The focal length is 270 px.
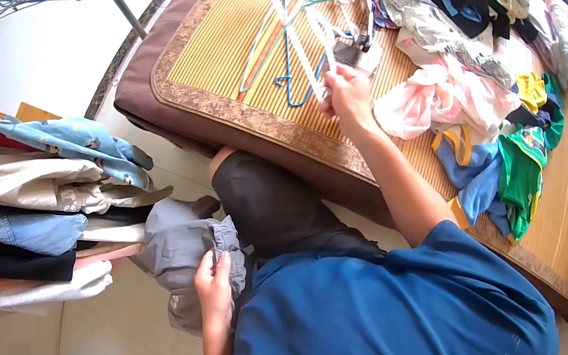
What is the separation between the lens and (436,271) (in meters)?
0.24

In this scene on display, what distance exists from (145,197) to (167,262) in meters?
0.25

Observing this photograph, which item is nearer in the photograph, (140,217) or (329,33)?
(329,33)

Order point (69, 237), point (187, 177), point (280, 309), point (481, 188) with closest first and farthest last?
1. point (280, 309)
2. point (69, 237)
3. point (481, 188)
4. point (187, 177)

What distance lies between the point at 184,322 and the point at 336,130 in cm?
50.4

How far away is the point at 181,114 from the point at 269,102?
0.594 ft

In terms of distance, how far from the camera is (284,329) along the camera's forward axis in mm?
267

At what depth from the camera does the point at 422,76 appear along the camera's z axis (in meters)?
0.46

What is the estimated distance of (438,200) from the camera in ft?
1.21

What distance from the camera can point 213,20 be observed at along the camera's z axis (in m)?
0.52

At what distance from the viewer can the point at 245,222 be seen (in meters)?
0.54

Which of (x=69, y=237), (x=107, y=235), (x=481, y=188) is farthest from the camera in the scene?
(x=107, y=235)

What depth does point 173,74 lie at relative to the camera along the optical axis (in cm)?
50.6

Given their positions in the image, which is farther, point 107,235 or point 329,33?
point 107,235

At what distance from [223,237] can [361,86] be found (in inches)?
14.53

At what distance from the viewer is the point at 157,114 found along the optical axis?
1.671 ft

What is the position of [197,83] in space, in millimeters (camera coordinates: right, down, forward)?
(-174, -198, 504)

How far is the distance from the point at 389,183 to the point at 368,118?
10.8 centimetres

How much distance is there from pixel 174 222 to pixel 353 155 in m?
0.40

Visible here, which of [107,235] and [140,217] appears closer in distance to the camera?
[107,235]

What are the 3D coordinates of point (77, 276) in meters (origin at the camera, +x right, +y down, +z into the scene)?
(-0.412, 0.189, 0.381)

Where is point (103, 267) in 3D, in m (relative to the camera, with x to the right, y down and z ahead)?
(-0.405, 0.195, 0.467)

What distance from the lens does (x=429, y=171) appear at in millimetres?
491
